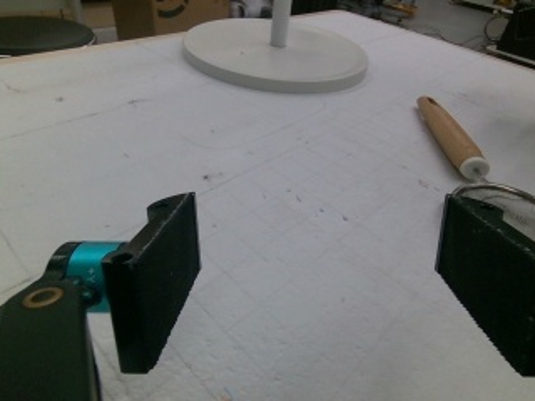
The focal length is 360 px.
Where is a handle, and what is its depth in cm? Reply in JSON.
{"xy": [462, 152], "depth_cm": 25.6}
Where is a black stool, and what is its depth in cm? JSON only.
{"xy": [7, 37], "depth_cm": 92.0}
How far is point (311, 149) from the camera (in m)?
0.272
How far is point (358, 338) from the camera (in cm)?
15.7
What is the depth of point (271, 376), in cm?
14.0
